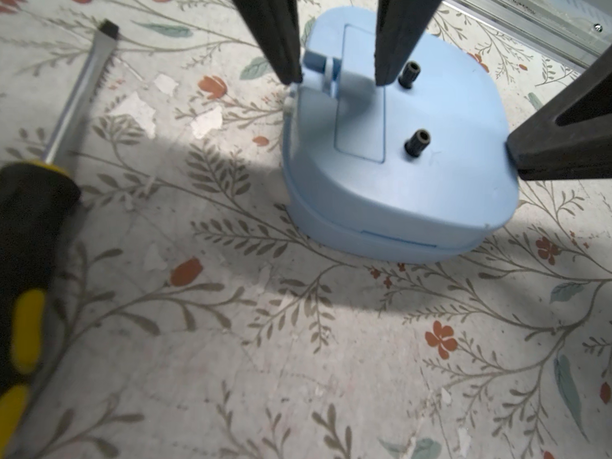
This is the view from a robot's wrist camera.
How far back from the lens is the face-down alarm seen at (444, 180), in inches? 3.8 inches, roughly.
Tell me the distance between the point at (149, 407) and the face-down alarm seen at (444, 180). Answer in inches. About 4.6 inches.
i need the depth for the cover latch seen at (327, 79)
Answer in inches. Roughly 4.1 inches from the viewpoint.
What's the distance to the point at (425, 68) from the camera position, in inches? 4.5 inches from the camera.
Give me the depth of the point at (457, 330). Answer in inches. Estimated at 4.6 inches.
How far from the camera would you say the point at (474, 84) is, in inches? The point at (474, 84) sits about 4.6 inches away.
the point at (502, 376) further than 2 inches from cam Yes.
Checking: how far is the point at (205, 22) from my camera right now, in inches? About 5.9 inches.
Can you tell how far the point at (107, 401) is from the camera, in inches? 3.5 inches from the camera.
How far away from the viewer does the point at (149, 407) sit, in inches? Close to 3.5 inches.
